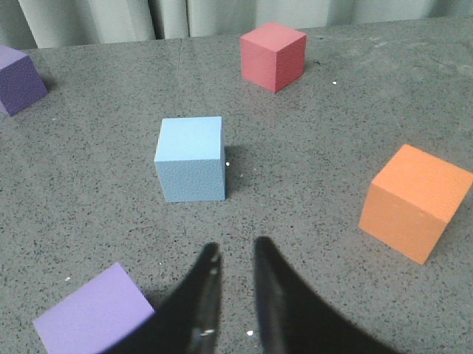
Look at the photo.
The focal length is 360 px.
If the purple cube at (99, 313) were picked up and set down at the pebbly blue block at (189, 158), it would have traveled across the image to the right.
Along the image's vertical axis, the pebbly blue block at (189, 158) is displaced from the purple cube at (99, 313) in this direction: up.
